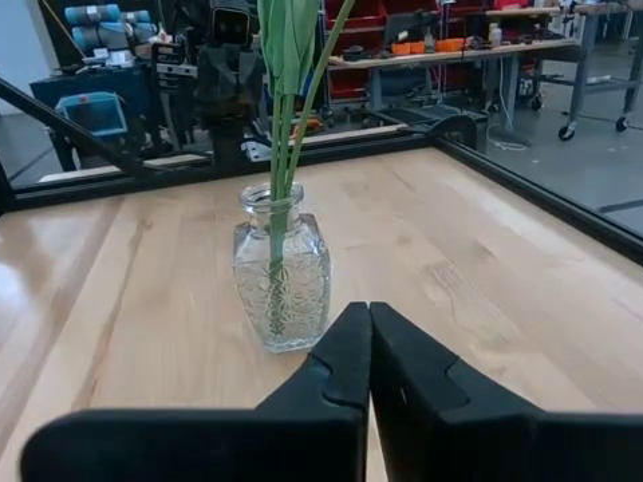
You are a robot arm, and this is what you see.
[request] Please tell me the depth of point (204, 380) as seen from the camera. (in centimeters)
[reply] 32.2 cm.
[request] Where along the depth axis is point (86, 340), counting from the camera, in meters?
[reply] 0.378 m.
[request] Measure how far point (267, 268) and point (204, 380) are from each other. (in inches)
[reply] 4.0 in.
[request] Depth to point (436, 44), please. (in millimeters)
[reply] 3129 mm.
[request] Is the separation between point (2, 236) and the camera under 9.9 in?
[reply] No.
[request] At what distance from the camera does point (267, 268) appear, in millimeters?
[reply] 295 mm.
